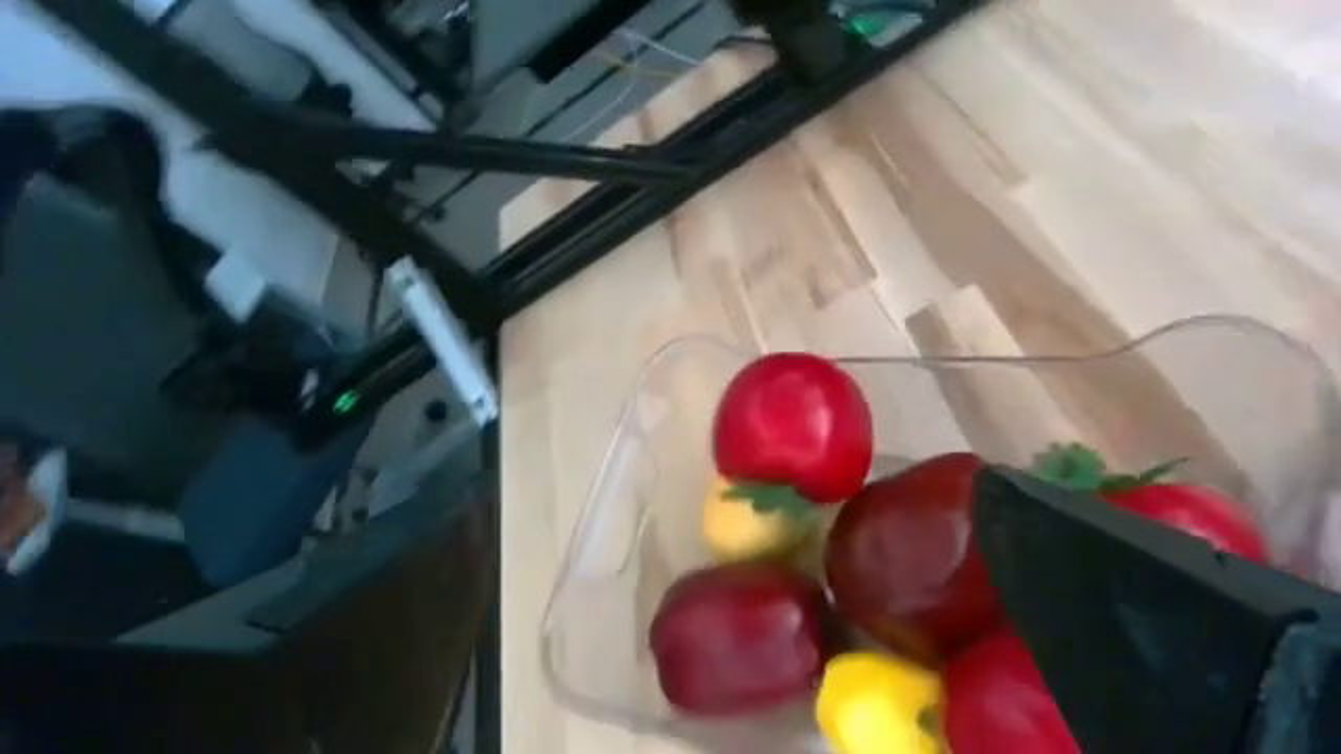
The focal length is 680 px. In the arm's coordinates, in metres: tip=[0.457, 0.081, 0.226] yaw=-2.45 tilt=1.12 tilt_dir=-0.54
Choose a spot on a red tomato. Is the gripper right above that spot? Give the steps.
Red tomato: at (793, 440)
Where the gripper would land: (999, 694)
Error right in the image ≈ -0.046 m
Error up in the image ≈ 0.094 m
Image right, in the arm's axes = (cos(yaw), sin(yaw)) = (cos(-2.45), sin(-2.45)) = (-0.770, -0.638)
Image up, in the arm's axes = (-sin(yaw), cos(yaw)) = (0.638, -0.770)
Move = error right × image right + error up × image up = -0.046 × (-0.770, -0.638) + 0.094 × (0.638, -0.770) = (0.095, -0.043) m
Goal = tip + move = (0.457, 0.081) + (0.095, -0.043) = (0.552, 0.038) m
Length of the move = √(0.095² + (-0.043)²) = 0.104 m
Lined up (within 0.02 m)? 0.104 ≥ 0.02, so no
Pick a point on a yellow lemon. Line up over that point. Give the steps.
Yellow lemon: at (876, 704)
Where the gripper would land: (999, 694)
Error right in the image ≈ -0.048 m
Error up in the image ≈ 0.006 m
Image right, in the arm's axes = (cos(yaw), sin(yaw)) = (cos(-2.45), sin(-2.45)) = (-0.770, -0.638)
Image up, in the arm's axes = (-sin(yaw), cos(yaw)) = (0.638, -0.770)
Move = error right × image right + error up × image up = -0.048 × (-0.770, -0.638) + 0.006 × (0.638, -0.770) = (0.041, 0.026) m
Goal = tip + move = (0.457, 0.081) + (0.041, 0.026) = (0.498, 0.107) m
Length of the move = √(0.041² + 0.026²) = 0.049 m
Lined up before the move (within 0.02 m)? 0.049 ≥ 0.02, so no
